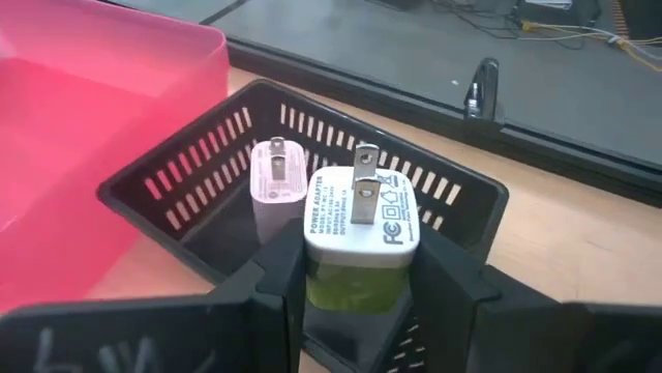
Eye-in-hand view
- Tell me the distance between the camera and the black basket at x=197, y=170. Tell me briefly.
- 183 mm, roughly.
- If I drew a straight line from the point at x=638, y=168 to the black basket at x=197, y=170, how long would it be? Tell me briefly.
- About 280 mm.
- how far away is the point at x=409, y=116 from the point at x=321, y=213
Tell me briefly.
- It's about 189 mm.
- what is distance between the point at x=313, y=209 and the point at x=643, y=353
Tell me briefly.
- Looks like 70 mm.
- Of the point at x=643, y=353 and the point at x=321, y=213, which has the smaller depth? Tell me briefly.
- The point at x=643, y=353 is closer.
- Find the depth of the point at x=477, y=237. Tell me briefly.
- Depth: 149 mm.
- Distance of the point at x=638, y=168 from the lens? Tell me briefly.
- Roughly 222 mm from the viewpoint.
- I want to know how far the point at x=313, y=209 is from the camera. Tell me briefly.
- 95 mm or so.
